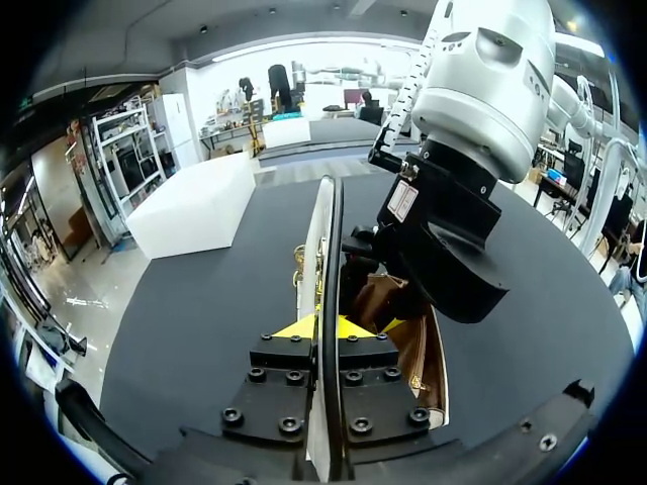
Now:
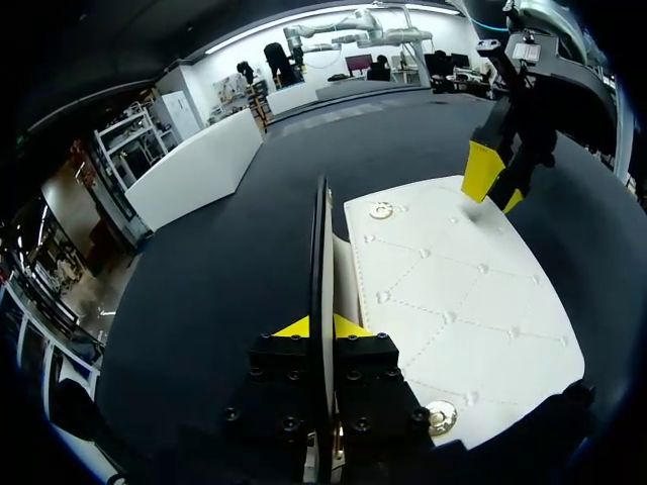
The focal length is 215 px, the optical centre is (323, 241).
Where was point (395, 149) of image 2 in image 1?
hidden
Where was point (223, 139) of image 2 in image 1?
[224, 195]
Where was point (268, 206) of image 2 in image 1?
[261, 272]
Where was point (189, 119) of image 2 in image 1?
[183, 125]
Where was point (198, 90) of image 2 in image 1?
[198, 96]
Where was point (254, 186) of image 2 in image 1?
[248, 244]
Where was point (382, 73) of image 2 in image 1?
[375, 113]
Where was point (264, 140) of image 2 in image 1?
[256, 185]
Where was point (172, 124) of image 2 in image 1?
[166, 127]
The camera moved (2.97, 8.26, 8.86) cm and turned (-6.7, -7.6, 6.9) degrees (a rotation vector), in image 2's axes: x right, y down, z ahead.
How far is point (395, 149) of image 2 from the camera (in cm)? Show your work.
Match in image 1: hidden, so can't triangulate
Depth ~ 37.6 cm
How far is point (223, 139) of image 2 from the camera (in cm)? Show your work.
Match in image 1: (224, 195)
Lens distortion: too large to triangulate
Depth ~ 40.3 cm
